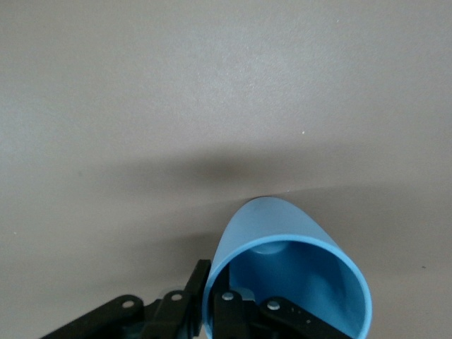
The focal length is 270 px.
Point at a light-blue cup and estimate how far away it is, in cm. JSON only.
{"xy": [278, 253], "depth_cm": 22.8}
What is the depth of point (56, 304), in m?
0.25
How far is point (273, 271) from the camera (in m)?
0.21
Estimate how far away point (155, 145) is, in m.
0.21
